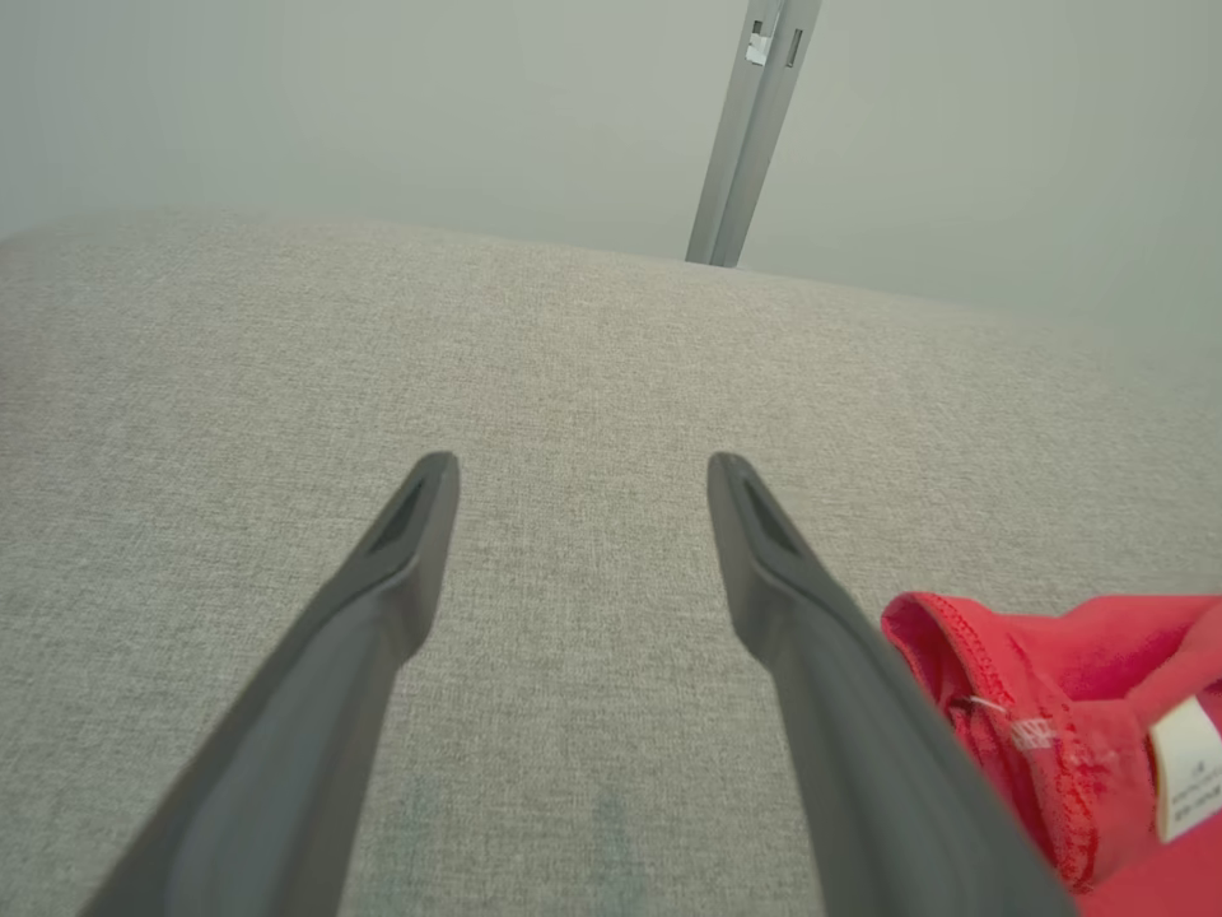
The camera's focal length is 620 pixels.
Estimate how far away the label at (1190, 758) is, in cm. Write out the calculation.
Physical size ≈ 3.0 cm
Edges: (1186, 698), (1195, 825)
Size in the image = √((1195 − 1186)² + (825 − 698)²) = 127 px
Distance from the camera = focal length × physical size ÷ size in the image = 620 × 3.0 ÷ 127 = 14.6 cm
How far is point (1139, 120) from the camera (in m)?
0.66
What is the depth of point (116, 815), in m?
0.14
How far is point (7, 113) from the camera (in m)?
0.64
